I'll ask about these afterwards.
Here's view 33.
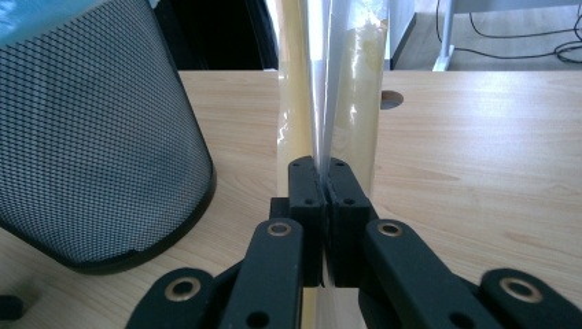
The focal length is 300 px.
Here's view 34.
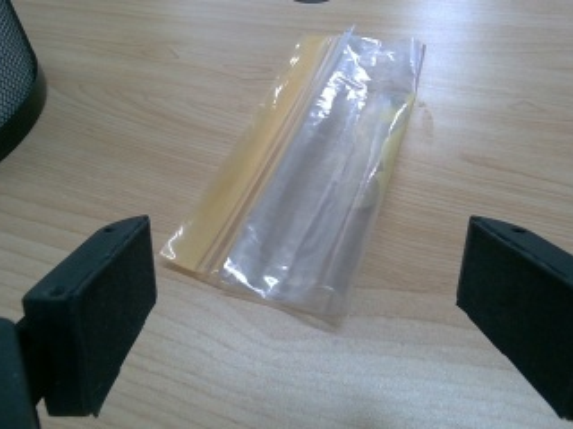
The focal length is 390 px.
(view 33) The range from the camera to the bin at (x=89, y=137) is 20.7 centimetres.
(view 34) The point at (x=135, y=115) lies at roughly 25.3 centimetres from the camera.
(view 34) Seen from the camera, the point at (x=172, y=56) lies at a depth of 29.6 centimetres.
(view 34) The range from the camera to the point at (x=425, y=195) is 21.2 centimetres.
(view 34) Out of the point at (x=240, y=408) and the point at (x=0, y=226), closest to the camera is the point at (x=240, y=408).
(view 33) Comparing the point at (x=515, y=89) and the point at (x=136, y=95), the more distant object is the point at (x=515, y=89).
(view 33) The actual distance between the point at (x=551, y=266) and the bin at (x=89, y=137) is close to 33.2 centimetres.
